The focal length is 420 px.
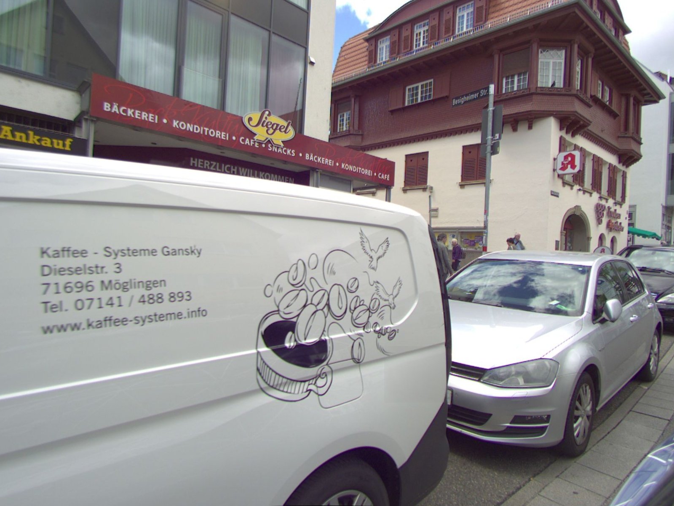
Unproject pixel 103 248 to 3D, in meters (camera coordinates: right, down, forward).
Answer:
(-0.69, -0.01, 1.22)

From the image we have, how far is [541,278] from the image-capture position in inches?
229

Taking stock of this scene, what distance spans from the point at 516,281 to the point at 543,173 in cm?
1216

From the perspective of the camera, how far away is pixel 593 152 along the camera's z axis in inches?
719

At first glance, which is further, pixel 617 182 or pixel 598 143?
pixel 617 182

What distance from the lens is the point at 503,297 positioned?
5.28 metres

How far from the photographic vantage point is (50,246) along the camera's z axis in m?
1.06

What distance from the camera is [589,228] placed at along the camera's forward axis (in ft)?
59.2

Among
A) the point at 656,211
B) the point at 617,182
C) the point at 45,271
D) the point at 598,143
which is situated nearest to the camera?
the point at 45,271

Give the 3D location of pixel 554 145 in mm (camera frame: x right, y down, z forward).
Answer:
(7986, -3785, 15538)

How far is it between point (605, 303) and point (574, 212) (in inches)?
611

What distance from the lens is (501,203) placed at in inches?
659

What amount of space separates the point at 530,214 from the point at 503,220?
3.37ft

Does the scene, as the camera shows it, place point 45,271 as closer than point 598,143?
Yes

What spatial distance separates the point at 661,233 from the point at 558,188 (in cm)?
1081

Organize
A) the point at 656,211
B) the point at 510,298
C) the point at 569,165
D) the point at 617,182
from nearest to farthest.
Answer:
the point at 510,298 < the point at 569,165 < the point at 617,182 < the point at 656,211

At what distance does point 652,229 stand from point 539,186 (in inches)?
605

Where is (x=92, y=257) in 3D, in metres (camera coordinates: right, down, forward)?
(-0.68, 0.01, 1.13)

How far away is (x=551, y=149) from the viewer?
1549 centimetres

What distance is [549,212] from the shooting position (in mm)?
15453

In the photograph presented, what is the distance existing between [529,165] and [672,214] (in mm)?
17612

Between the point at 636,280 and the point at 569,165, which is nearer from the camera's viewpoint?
the point at 636,280

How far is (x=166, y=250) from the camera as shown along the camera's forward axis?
134 cm
